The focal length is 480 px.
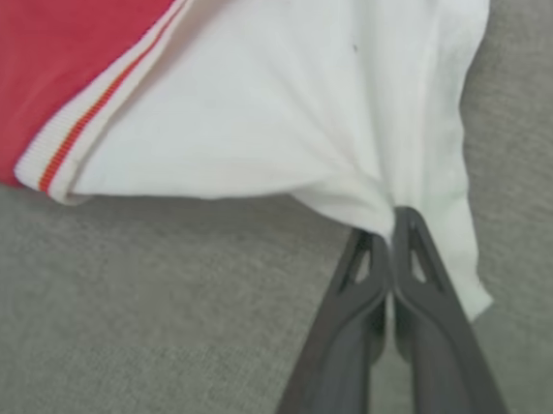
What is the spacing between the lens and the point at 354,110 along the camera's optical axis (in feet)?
0.485

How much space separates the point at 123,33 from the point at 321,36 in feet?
0.258

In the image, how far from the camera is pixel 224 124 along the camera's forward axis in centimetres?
17.3

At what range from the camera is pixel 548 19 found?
15.6 cm

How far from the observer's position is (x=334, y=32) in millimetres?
162

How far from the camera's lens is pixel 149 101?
0.608 ft

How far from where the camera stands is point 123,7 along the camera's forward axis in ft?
0.634

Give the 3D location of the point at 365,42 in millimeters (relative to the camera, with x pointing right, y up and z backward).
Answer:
(30, 56, -157)

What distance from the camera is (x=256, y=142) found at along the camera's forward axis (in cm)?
16.2

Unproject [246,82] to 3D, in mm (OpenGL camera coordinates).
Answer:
(-10, 45, -175)

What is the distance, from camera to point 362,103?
0.484 feet

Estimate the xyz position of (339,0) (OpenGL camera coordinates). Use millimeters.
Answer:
(22, 73, -164)

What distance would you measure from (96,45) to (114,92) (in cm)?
2.4

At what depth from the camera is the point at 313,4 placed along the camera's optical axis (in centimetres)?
16.9
